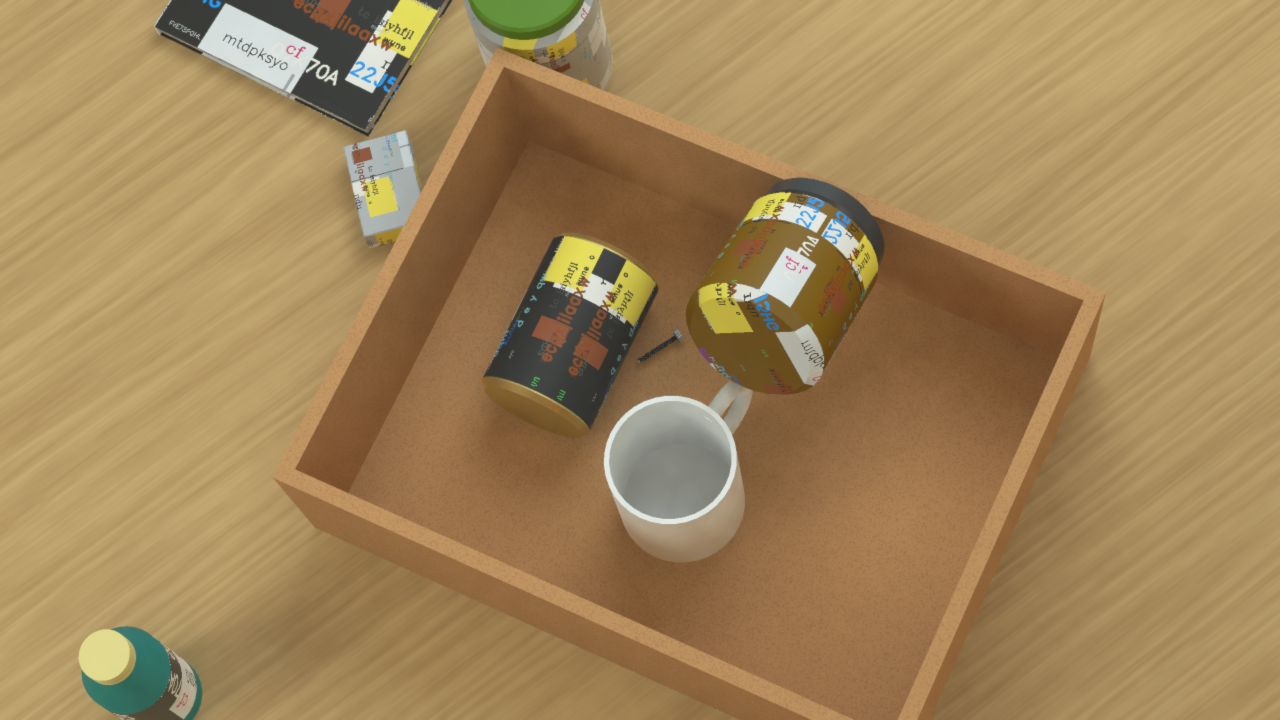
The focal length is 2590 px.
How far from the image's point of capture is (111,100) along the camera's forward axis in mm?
1738

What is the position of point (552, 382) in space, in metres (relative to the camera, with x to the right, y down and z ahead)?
(-0.053, 0.014, 1.570)

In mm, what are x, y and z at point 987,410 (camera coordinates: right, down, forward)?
(217, 32, 1614)

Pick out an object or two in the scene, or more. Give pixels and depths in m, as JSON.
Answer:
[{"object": "jar", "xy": [786, 286], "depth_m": 1.476}, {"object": "box", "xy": [383, 185], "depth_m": 1.678}]

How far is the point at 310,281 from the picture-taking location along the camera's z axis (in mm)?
1685

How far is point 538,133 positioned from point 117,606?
1.324 ft

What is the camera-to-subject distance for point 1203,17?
168.6cm

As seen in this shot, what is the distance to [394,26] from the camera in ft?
5.651

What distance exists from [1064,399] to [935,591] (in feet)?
0.470

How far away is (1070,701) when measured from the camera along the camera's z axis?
155.7 cm

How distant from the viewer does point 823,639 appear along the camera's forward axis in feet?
5.181

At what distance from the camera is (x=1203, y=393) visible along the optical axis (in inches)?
63.33

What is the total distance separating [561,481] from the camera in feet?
5.331

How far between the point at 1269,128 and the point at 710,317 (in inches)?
16.33

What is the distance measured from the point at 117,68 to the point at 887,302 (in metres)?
0.544
